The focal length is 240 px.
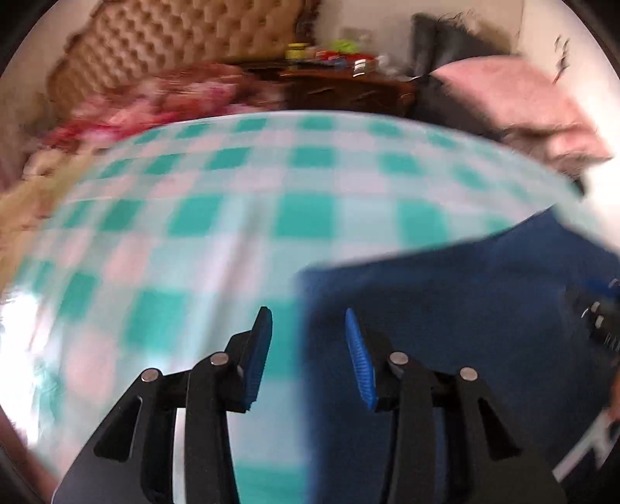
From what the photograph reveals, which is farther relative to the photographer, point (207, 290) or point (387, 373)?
point (207, 290)

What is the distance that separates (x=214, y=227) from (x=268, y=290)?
8.2 cm

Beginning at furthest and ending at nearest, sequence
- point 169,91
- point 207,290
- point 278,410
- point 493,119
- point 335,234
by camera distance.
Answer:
point 169,91 → point 493,119 → point 335,234 → point 207,290 → point 278,410

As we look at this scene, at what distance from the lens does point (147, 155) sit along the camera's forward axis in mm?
293

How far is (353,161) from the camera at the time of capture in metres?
0.260

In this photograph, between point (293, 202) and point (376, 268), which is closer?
point (376, 268)

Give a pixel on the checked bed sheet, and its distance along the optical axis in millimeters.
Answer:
(240, 217), 203 millimeters

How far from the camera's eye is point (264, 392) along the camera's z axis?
0.120 metres

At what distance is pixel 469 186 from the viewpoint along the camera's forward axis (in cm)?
24.4

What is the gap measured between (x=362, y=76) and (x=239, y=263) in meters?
0.942

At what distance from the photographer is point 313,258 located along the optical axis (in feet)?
0.580

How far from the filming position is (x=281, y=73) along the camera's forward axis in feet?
2.317

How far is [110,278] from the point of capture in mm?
161

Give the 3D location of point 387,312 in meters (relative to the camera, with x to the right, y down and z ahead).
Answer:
(0.052, 0.038, 0.150)

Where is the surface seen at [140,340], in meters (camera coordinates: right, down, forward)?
(-0.123, 0.062, 0.133)

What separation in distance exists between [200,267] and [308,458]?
0.499ft

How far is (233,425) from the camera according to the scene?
0.346 ft

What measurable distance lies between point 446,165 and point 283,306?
0.926 feet
